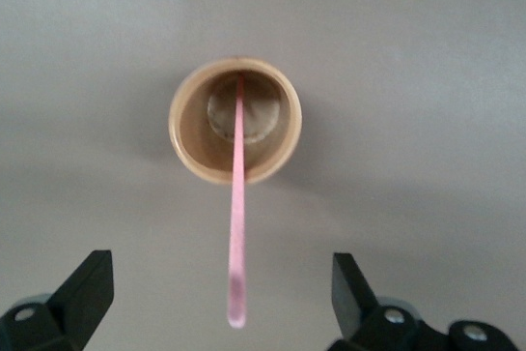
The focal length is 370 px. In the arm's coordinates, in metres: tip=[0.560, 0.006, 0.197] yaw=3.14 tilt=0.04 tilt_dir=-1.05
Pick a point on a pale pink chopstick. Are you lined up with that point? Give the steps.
Pale pink chopstick: pixel (235, 304)
Where the gripper would land: (228, 242)
Error right in the image ≈ 0.005 m
Error up in the image ≈ -0.017 m
Image right, in the arm's axes = (cos(yaw), sin(yaw)) = (cos(3.14), sin(3.14)) = (-1.000, 0.002)
Image up, in the arm's axes = (-sin(yaw), cos(yaw)) = (-0.002, -1.000)
Move = error right × image right + error up × image up = 0.005 × (-1.000, 0.002) + (-0.017) × (-0.002, -1.000) = (-0.005, 0.017) m
Goal = tip + move = (0.560, 0.006) + (-0.005, 0.017) = (0.555, 0.023) m
Distance to move = √((-0.005)² + 0.017²) = 0.018 m
Lined up (within 0.02 m)? 0.018 < 0.02, so yes
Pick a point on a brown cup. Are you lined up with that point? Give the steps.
Brown cup: pixel (202, 115)
Where the gripper would land: (228, 242)
Error right in the image ≈ -0.032 m
Error up in the image ≈ 0.055 m
Image right, in the arm's axes = (cos(yaw), sin(yaw)) = (cos(3.14), sin(3.14)) = (-1.000, 0.002)
Image up, in the arm's axes = (-sin(yaw), cos(yaw)) = (-0.002, -1.000)
Move = error right × image right + error up × image up = -0.032 × (-1.000, 0.002) + 0.055 × (-0.002, -1.000) = (0.032, -0.055) m
Goal = tip + move = (0.560, 0.006) + (0.032, -0.055) = (0.592, -0.049) m
Distance to move = √(0.032² + (-0.055)²) = 0.064 m
Lined up (within 0.02 m)? 0.064 ≥ 0.02, so no
